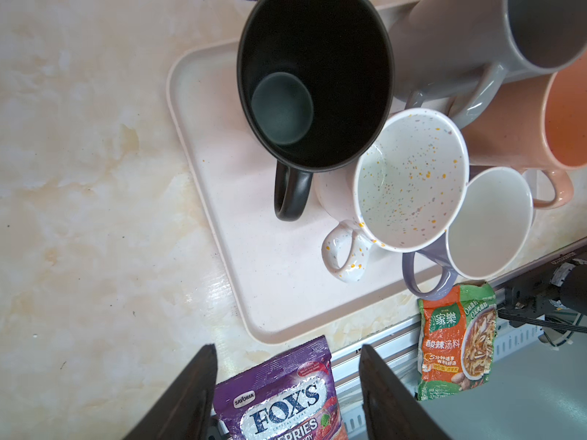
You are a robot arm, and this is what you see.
<question>Quick one: depth of the spot at pixel (165, 295)?
A: 12.4 centimeters
B: 23.7 centimeters
C: 6.5 centimeters
D: 45.2 centimeters</question>
<answer>B</answer>
<question>Could you work out the distance between the spot at pixel (165, 162) and the spot at pixel (165, 295)?
A: 11.9 centimeters
B: 4.5 centimeters
C: 7.3 centimeters</question>
<answer>A</answer>
<question>Tell me the distance from the camera to the spot at pixel (354, 303).
A: 19.4 centimeters
B: 28.8 centimeters</question>
<answer>B</answer>
<question>checking depth order, the spot at pixel (199, 298) or the spot at pixel (165, 162) nearer the camera?
A: the spot at pixel (165, 162)
B: the spot at pixel (199, 298)</question>
<answer>A</answer>
<question>How far is the spot at pixel (328, 259) from where the picture was taken?
A: 32.7 centimeters
B: 20.6 centimeters</question>
<answer>B</answer>
<question>What is the depth value of the spot at pixel (231, 208)?
A: 23.2 centimeters
B: 13.5 centimeters</question>
<answer>A</answer>
